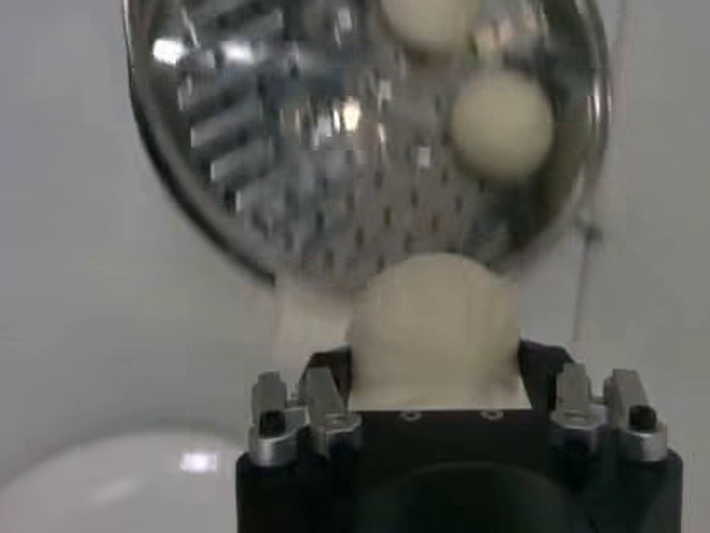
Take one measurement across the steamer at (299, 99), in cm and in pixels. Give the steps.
Physical size ≈ 29.1 cm
Endpoints: (132, 99), (610, 99)
Size in the image = 610 − 132 = 478 px
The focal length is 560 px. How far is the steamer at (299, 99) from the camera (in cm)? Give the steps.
Distance from the camera = focal length × physical size / size in the image = 560 × 29.1 / 478 = 34.1 cm
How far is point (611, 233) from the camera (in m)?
0.615
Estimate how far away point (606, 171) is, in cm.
64.5
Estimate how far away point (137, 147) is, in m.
0.461
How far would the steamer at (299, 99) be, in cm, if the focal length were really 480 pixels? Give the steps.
Distance from the camera = focal length × physical size / size in the image = 480 × 29.1 / 478 = 29.2 cm
